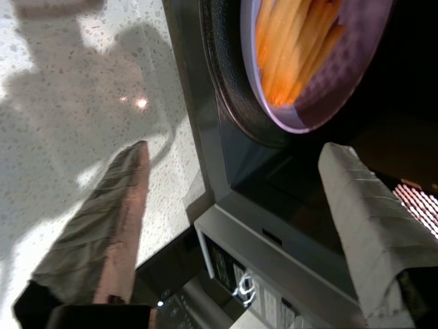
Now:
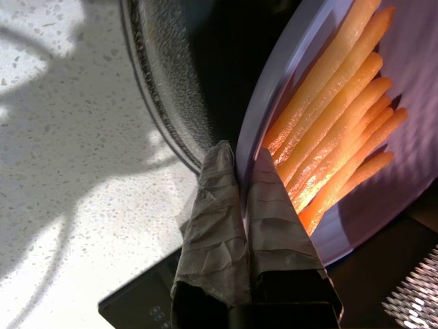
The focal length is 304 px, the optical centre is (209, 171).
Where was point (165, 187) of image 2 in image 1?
[175, 169]
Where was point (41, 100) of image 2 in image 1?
[85, 87]
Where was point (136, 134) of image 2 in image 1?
[153, 119]
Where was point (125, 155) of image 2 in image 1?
[144, 138]
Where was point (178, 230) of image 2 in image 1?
[185, 212]
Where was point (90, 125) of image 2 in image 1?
[119, 110]
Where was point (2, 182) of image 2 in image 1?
[50, 157]
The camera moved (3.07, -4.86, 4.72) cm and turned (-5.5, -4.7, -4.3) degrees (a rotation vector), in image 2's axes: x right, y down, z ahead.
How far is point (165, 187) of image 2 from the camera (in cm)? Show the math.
Same point in image 1: (175, 169)
Lens distortion: small
Without the rotation = (175, 169) rotated by (5.5, 4.7, 4.3) degrees = (201, 138)
Shift in y = 138 - 187 = -49 px
Pixels from centre = 138 - 171 = -33 px
Depth = (focal length * move down - pixels from centre * move ahead) / shift = (304 * (-4.86) - (-33) * 4.72) / (-49) = (-1477.44 - (-155.76)) / (-49) = -1321.68 / (-49) = 27.0 cm
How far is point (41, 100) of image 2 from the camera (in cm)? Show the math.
Same point in image 1: (85, 87)
Lens distortion: small
Without the rotation = (85, 87) rotated by (5.5, 4.7, 4.3) degrees = (117, 49)
Shift in x = 117 - 41 = 76 px
Pixels from centre = 117 - 209 = -92 px
Depth = (focal length * move right - pixels from centre * move ahead) / shift = (304 * 3.07 - (-92) * 4.72) / 76 = (933.28 - (-434.24)) / 76 = 1367.52 / 76 = 18.0 cm
